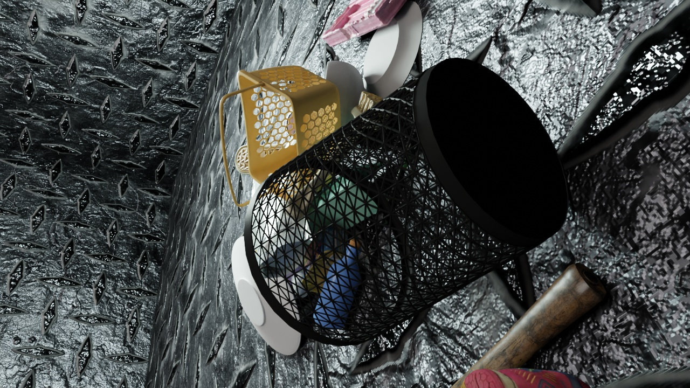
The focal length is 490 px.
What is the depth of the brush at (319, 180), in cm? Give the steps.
Opposite edges: (373, 93), (291, 216)
True size parallel to the image plane ≈ 19.9 cm
Apparent size = √((373 - 291)² + (216 - 93)²) = 148 px
Distance = focal length · true size / apparent size = 490 · 19.9 / 148 = 65.9 cm
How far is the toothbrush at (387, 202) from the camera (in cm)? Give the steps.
Opposite edges: (398, 156), (406, 264)
True size parallel to the image plane ≈ 14.7 cm
Apparent size = √((406 - 398)² + (264 - 156)²) = 108 px
Distance = focal length · true size / apparent size = 490 · 14.7 / 108 = 66.7 cm
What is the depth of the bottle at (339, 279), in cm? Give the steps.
Opposite edges: (355, 240), (324, 327)
True size parallel to the image plane ≈ 13.4 cm
Apparent size = √((355 - 324)² + (327 - 240)²) = 92 px
Distance = focal length · true size / apparent size = 490 · 13.4 / 92 = 71.4 cm
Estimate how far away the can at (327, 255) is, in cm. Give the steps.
Opposite edges: (335, 225), (313, 292)
True size parallel to the image plane ≈ 11.0 cm
Apparent size = √((335 - 313)² + (292 - 225)²) = 71 px
Distance = focal length · true size / apparent size = 490 · 11.0 / 71 = 75.9 cm
